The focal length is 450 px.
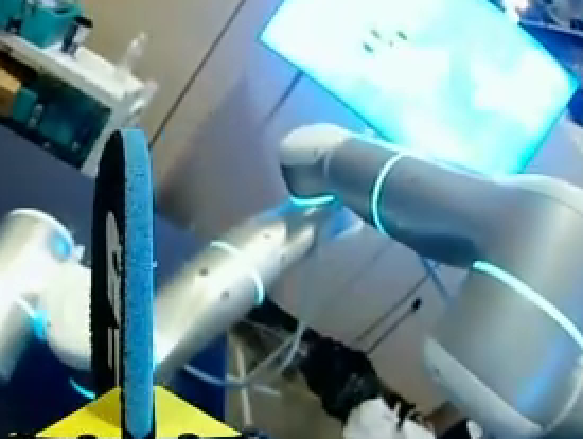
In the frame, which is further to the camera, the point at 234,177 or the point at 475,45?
the point at 234,177

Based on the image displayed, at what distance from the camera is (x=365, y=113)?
5.110 feet

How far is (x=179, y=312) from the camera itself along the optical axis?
490mm

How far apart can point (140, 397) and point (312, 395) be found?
2370 mm

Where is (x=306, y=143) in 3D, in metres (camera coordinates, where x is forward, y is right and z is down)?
(0.609, 0.023, -0.102)

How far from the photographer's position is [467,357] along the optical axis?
0.987 feet

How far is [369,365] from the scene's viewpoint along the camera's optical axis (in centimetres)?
250.7

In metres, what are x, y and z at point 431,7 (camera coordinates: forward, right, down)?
(1.398, 0.539, -0.707)

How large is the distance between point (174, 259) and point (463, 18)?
1244 mm

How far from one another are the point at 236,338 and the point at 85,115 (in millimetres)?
1299

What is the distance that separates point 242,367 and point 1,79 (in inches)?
66.78

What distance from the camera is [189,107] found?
214.3cm

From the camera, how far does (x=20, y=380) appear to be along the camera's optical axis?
17.86 inches

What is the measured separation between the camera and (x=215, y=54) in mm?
2055

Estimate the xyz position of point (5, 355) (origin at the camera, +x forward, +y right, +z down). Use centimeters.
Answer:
(33.6, -25.4, 12.9)

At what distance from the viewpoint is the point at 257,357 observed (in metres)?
2.198

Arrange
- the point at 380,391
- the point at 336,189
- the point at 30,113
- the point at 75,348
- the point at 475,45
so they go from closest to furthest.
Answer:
the point at 75,348 → the point at 336,189 → the point at 475,45 → the point at 30,113 → the point at 380,391

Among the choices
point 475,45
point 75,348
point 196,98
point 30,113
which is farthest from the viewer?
point 196,98

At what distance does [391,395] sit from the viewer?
2560mm

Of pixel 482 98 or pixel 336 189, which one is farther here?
pixel 482 98

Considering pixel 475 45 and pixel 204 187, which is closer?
pixel 475 45

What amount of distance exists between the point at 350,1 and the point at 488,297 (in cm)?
145.3

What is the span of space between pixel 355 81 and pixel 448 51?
36.4 cm
